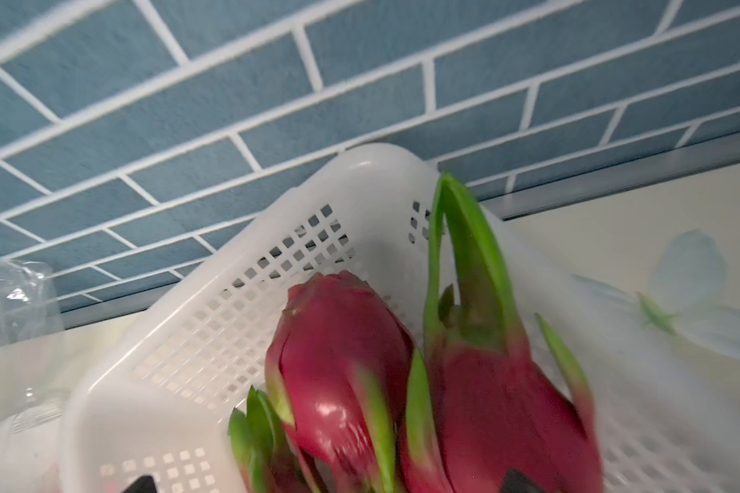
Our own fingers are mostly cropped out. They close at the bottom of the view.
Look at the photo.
Measured from the fingertips, the red dragon fruit at (490, 420) is 0.080m away.
For the fingertips to be even with the white basket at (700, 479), the arm must advance 0.026m.
From the hand's current position, the white basket is to the right.
